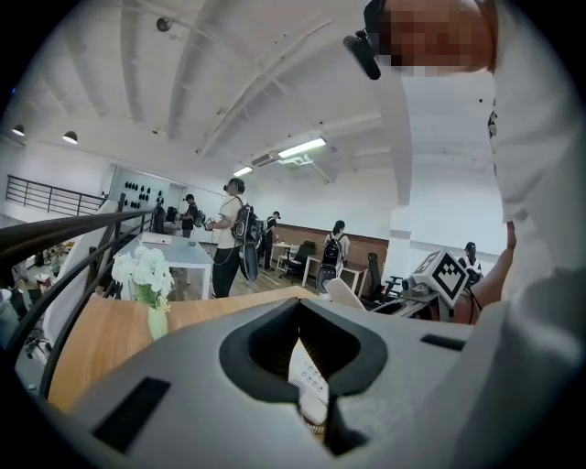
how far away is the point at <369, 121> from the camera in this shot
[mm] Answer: 1849
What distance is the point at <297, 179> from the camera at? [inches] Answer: 176.1
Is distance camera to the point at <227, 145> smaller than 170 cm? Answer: No
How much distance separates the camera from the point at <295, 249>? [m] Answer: 3.949
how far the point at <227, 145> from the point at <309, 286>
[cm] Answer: 470.2
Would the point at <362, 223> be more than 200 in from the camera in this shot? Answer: No
